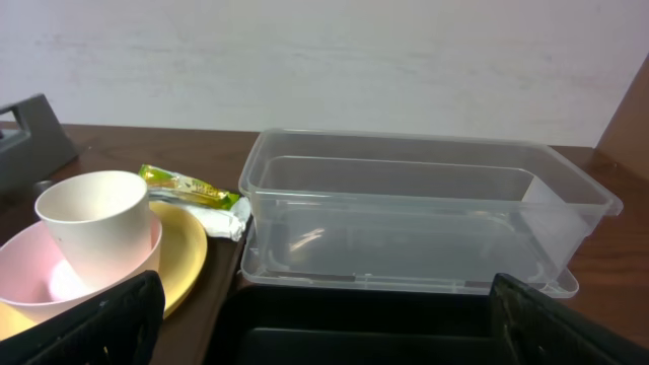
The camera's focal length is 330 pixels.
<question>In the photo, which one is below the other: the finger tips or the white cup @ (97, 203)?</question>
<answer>The finger tips.</answer>
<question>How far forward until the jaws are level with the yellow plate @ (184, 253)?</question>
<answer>18.2cm.</answer>
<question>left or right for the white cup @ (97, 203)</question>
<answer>Left.</answer>
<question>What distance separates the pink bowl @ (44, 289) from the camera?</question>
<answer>27.4cm.</answer>
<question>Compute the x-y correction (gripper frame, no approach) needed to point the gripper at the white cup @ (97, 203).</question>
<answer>Left 19.3cm, down 6.2cm.</answer>
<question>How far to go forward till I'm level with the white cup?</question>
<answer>17.3cm.</answer>
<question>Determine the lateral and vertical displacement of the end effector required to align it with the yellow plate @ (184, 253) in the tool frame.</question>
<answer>Left 13.2cm, down 12.1cm.</answer>
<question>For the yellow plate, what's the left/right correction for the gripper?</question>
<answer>Left 13.2cm.</answer>
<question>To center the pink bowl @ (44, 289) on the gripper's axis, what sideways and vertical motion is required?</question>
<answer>Left 23.4cm, down 12.6cm.</answer>
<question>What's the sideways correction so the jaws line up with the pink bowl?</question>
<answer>Left 23.4cm.</answer>
